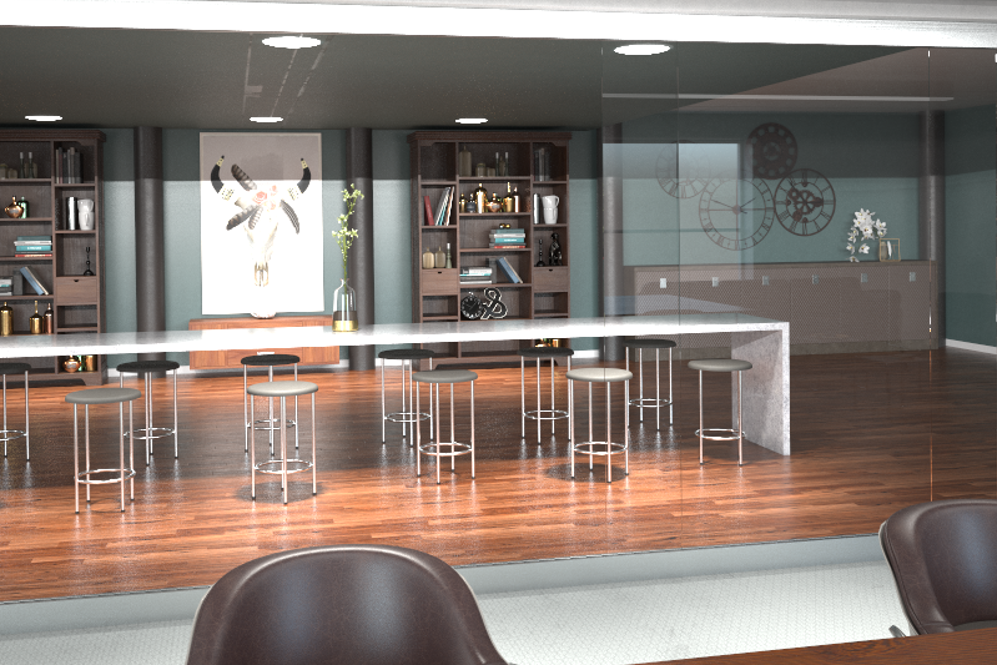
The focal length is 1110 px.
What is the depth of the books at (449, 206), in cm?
934.1
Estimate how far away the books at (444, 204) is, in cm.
933.8
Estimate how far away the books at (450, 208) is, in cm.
934.3
